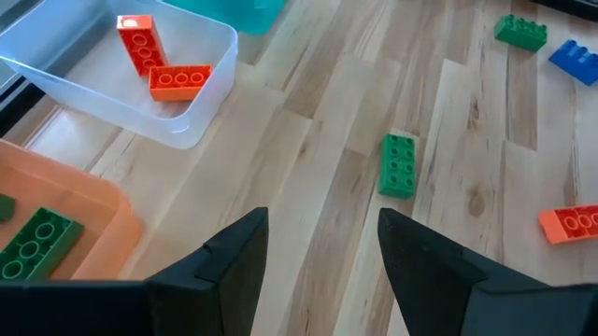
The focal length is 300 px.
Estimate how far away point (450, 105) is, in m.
0.371
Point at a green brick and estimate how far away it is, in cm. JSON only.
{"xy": [398, 163], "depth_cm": 30.6}
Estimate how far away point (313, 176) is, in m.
0.309
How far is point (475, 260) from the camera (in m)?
0.069
